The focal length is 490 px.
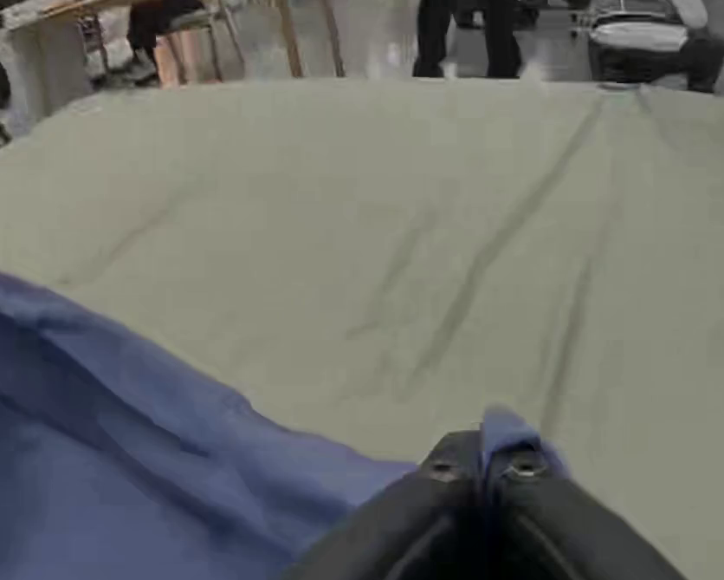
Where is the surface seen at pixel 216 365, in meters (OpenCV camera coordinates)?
(-0.130, 0.068, 0.431)

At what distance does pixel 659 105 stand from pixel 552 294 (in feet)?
2.042

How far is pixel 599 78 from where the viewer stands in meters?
2.092

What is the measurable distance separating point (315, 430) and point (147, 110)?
1.030m

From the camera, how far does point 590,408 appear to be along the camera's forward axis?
13.07 inches

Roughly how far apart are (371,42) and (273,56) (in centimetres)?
75.4

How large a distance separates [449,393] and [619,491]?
0.147m

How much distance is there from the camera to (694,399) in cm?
31.1

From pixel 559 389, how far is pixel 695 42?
2251 millimetres

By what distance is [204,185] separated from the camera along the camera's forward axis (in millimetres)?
711

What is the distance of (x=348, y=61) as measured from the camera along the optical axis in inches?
119.86

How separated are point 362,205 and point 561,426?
0.375 meters

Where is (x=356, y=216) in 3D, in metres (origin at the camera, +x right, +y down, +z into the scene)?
(-0.008, -0.087, 0.586)

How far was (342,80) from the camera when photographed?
105.9 centimetres

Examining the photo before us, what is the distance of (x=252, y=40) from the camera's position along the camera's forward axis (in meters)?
4.050

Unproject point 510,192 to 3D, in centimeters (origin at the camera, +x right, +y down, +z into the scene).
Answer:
(18.2, -12.0, 57.9)

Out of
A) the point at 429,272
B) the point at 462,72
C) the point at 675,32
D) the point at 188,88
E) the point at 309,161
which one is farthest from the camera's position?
the point at 462,72

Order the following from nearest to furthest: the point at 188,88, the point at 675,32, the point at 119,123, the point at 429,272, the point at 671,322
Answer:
the point at 671,322
the point at 429,272
the point at 119,123
the point at 188,88
the point at 675,32

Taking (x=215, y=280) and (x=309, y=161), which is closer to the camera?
(x=215, y=280)

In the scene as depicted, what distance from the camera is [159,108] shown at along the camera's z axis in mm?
1089

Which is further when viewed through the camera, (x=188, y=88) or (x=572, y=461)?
(x=188, y=88)

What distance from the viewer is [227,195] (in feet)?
2.224

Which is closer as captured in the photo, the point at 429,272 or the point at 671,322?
the point at 671,322
